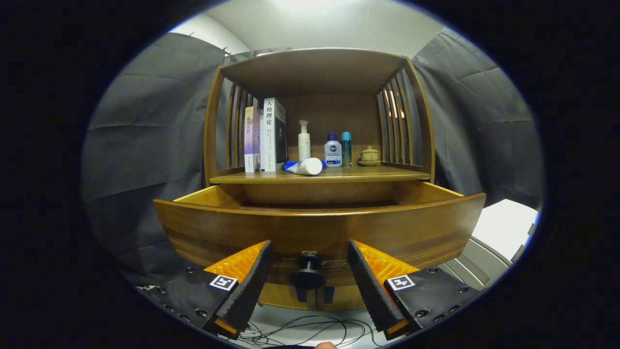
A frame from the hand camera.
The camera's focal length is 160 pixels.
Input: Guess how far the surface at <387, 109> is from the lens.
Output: I'd say 49.3 cm.
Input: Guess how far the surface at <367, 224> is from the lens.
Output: I'd say 14.8 cm.
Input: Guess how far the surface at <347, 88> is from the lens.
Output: I'd say 52.6 cm.
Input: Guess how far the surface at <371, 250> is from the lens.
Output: I'd say 12.1 cm.
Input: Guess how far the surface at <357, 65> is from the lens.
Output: I'd say 34.2 cm.
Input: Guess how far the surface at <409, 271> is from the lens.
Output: I'd say 7.9 cm.
